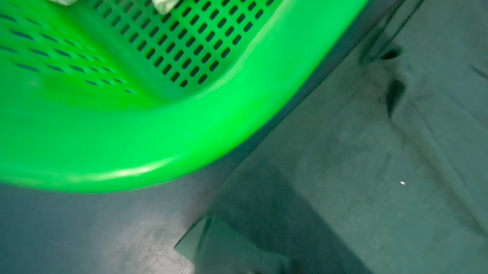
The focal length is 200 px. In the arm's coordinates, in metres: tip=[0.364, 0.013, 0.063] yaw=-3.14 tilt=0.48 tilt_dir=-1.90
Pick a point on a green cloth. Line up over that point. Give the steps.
Green cloth: at (399, 186)
Going straight down, the gripper lands at: (259, 221)
Offset right in the picture ≈ 0.115 m
Offset up in the picture ≈ 0.021 m
Picture right, in the arm's axes = (cos(yaw), sin(yaw)) = (cos(-3.14), sin(-3.14)) = (-1.000, -0.002)
Picture up, in the arm's axes = (-sin(yaw), cos(yaw)) = (0.002, -1.000)
Move = offset right × picture right + offset up × picture up = 0.115 × (-1.000, -0.002) + 0.021 × (0.002, -1.000) = (-0.115, -0.021) m
Goal = tip + move = (0.364, 0.013) + (-0.115, -0.021) = (0.249, -0.008) m
Length of the move = √((-0.115)² + (-0.021)²) = 0.117 m
Lined up before the move (within 0.02 m)? 0.117 ≥ 0.02, so no
